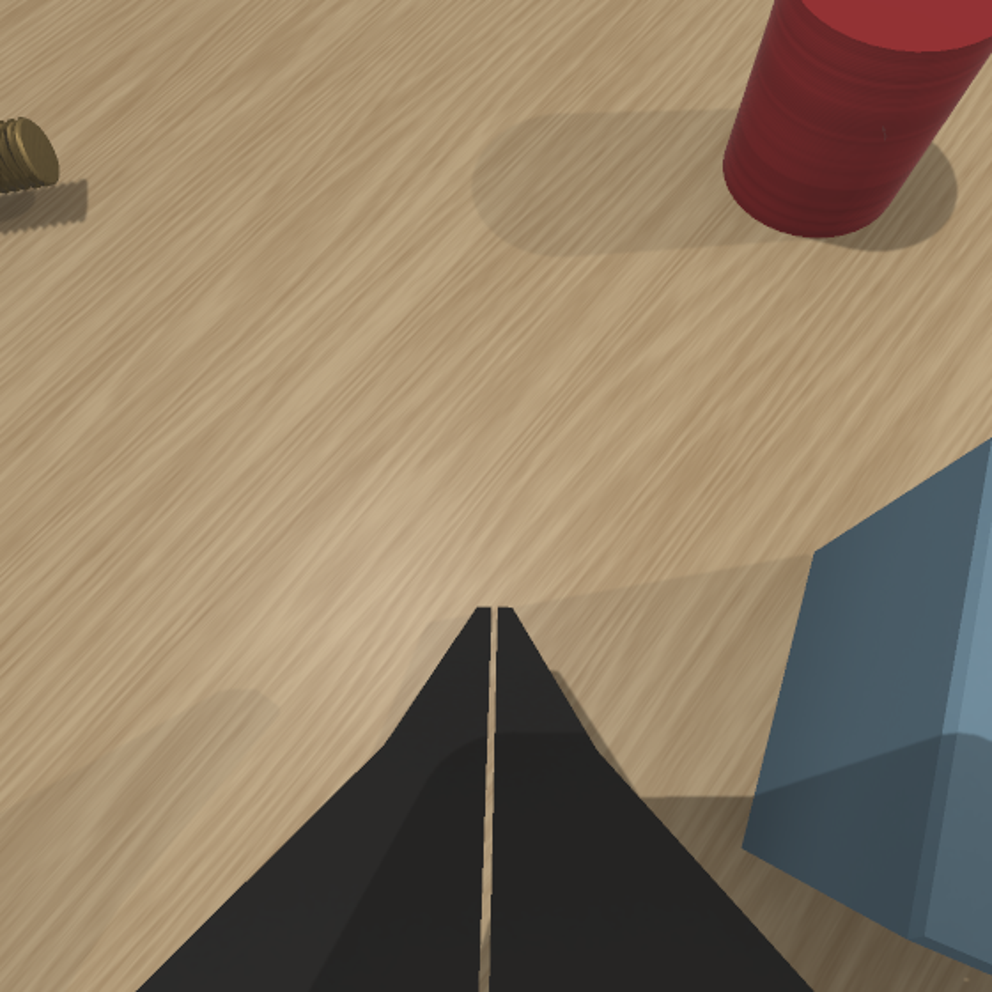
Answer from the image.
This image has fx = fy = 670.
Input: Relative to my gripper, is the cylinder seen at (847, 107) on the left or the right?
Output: right
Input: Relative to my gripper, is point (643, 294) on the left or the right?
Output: right
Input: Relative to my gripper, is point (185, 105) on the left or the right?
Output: left
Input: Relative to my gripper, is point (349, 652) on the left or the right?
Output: left
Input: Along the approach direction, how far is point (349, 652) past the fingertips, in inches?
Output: about 1.1 in
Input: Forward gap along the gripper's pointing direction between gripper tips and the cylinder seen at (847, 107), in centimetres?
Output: about 6.4 cm
